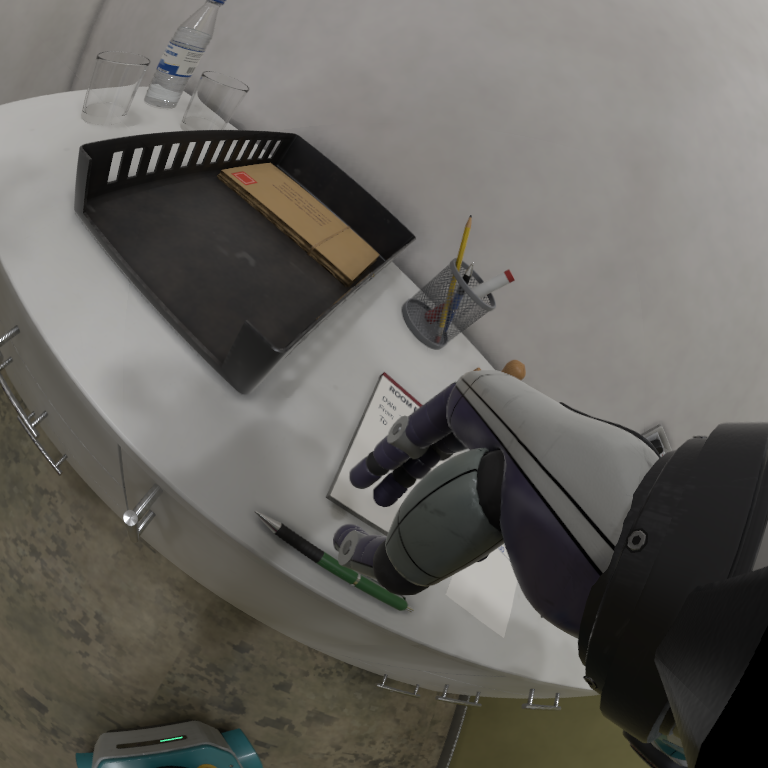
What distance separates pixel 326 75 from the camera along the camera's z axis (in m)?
0.353

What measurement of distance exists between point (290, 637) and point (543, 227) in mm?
1017

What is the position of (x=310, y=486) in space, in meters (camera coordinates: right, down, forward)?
(-0.052, 0.073, 0.224)

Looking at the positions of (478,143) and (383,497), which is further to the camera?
(478,143)

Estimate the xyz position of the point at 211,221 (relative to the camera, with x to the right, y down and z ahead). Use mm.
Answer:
(-175, -165, 279)

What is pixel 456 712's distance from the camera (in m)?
0.808

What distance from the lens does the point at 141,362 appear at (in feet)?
0.592

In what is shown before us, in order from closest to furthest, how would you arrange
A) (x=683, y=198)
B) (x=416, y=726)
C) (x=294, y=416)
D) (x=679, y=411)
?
(x=294, y=416)
(x=683, y=198)
(x=679, y=411)
(x=416, y=726)

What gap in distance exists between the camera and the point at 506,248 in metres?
0.446

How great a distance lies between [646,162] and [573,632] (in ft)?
1.803

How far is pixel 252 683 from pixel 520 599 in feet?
2.539

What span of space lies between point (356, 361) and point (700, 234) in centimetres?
55.2

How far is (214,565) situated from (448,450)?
345 millimetres

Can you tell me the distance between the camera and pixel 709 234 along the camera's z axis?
298 millimetres

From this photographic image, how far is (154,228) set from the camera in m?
0.227

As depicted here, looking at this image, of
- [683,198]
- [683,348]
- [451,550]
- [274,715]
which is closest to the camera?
[451,550]

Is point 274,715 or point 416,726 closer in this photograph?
point 274,715

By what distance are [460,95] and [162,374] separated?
491 millimetres

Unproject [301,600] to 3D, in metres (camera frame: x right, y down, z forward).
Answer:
(-0.079, 0.209, 0.267)

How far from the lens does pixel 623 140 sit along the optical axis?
0.942 feet

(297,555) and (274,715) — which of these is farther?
(274,715)

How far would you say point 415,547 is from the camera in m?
0.085

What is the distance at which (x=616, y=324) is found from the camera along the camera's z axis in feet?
1.461
